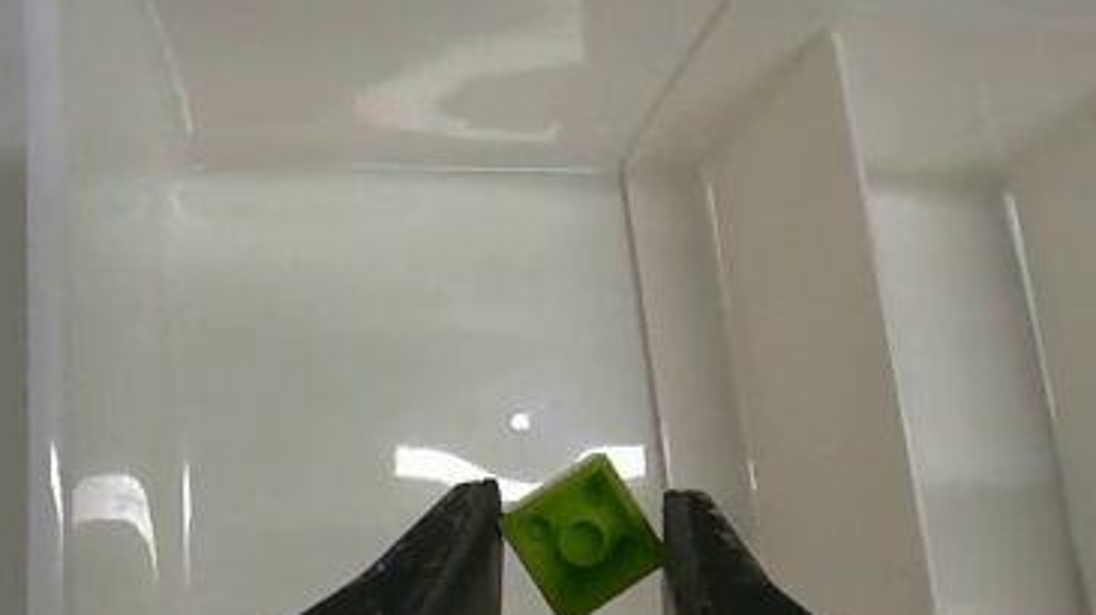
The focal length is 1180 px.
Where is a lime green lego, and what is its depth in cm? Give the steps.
Position in the image: (584, 535)
Endpoints: (547, 483), (619, 593)
Size in pixels = sqrt((619 - 547)^2 + (593 - 483)^2) = 131 px
Physical size ≈ 1.6 cm
Depth = focal length * physical size / size in pixels = 1180 * 1.6 / 131 = 14.4 cm
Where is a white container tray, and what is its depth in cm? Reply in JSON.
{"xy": [797, 205], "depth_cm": 24.0}
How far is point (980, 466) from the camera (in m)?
0.290
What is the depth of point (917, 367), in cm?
29.1
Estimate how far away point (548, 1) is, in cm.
20.6
